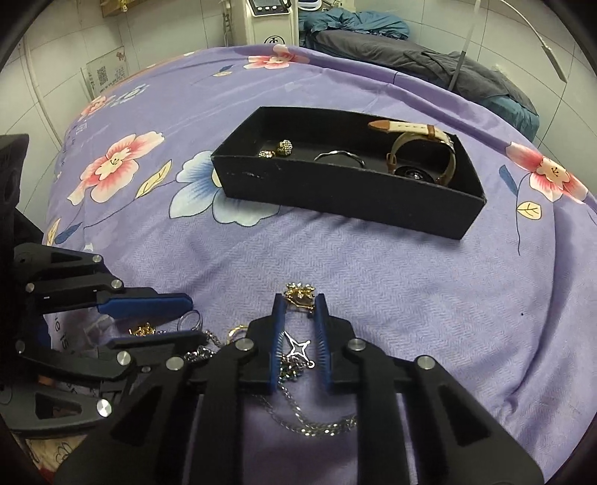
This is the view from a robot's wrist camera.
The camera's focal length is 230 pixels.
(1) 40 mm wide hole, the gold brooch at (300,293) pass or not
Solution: yes
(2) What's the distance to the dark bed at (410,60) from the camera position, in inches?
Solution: 22.3 in
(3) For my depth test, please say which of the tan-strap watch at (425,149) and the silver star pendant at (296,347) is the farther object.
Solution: the tan-strap watch
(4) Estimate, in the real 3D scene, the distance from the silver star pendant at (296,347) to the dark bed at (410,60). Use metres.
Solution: 0.949 m
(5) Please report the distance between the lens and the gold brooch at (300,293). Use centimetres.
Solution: 12.7 cm
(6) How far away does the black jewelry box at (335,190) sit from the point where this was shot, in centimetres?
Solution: 14.6 cm
